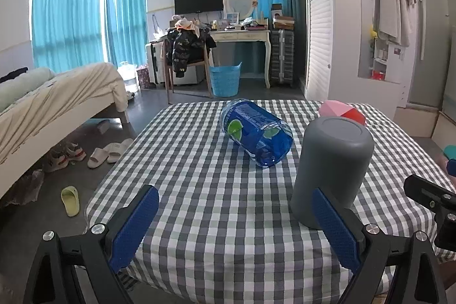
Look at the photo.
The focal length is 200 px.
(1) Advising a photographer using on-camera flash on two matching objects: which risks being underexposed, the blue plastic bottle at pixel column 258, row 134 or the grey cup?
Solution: the blue plastic bottle
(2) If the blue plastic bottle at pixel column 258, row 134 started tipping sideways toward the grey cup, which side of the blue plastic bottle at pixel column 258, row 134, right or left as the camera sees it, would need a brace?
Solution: right
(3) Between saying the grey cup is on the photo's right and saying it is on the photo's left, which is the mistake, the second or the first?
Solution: the second
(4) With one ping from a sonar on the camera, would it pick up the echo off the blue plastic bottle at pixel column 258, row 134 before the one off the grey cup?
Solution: no
